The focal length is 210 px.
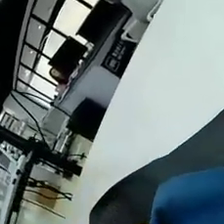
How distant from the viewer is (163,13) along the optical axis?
0.637m

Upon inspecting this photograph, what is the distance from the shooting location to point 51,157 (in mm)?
659

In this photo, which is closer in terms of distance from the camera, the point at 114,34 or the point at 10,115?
the point at 114,34

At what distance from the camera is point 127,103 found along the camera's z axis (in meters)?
0.414

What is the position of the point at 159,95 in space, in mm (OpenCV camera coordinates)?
(72, -26, 308)

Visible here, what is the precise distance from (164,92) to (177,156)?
0.428 feet

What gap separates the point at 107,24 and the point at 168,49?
285.0cm

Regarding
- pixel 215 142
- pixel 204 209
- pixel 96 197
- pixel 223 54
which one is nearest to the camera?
pixel 204 209

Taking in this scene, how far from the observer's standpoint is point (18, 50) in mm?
4509

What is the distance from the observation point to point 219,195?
0.344ft

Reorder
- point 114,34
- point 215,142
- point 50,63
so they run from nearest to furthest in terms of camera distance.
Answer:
1. point 215,142
2. point 114,34
3. point 50,63

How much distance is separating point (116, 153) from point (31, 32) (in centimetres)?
459.5

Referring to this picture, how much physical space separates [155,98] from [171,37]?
18.3 centimetres

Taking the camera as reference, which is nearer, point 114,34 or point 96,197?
point 96,197

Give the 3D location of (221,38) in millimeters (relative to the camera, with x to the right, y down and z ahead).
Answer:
(144, -105, 241)

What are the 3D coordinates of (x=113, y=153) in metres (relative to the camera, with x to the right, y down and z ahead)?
(0.001, 0.070, 0.340)

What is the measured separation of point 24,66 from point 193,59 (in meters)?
5.546

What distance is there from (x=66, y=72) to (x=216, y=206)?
9.032ft

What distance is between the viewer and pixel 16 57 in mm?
4690

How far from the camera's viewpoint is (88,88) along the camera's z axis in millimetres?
2253

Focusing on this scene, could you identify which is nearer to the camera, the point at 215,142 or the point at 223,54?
the point at 215,142

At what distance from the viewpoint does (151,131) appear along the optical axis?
27.1 cm

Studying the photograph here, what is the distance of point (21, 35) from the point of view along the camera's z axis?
13.530 ft
